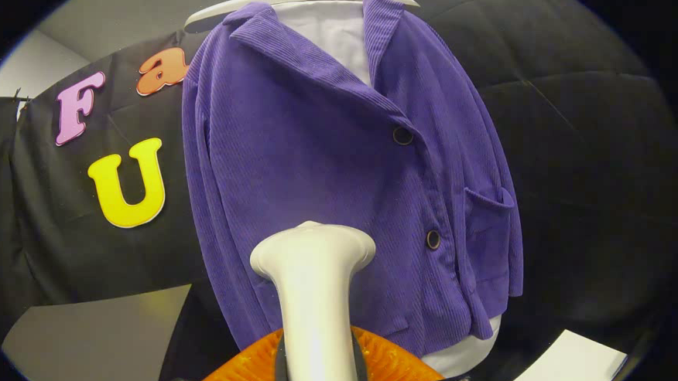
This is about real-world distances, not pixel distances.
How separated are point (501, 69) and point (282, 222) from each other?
80.4cm

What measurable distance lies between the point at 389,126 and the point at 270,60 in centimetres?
14.0

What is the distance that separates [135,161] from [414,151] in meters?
0.873

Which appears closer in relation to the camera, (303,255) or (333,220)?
(303,255)

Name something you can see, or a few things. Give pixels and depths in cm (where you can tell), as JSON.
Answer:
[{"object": "purple jacket", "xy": [328, 171], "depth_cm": 23.8}, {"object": "garment steamer", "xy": [316, 334], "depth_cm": 10.1}, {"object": "patch pocket", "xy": [489, 229], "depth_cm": 26.7}, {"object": "white sheet", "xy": [560, 380]}, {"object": "white form", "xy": [332, 28]}]

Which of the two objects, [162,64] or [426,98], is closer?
[426,98]

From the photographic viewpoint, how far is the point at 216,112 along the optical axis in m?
0.214

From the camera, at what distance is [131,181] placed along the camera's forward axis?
0.655 m

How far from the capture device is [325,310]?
114 mm

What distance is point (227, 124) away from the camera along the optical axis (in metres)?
0.217

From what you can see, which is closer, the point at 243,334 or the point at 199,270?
the point at 243,334

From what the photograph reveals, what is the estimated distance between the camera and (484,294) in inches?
10.51

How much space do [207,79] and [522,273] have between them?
20.16 inches

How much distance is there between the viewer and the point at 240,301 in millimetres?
233

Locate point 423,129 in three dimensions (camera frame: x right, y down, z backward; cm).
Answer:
(9.2, -7.8, -25.9)

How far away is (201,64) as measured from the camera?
0.217 meters

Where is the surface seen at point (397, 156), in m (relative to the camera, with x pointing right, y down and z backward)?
(0.058, -0.040, -0.246)

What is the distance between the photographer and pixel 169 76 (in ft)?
2.305
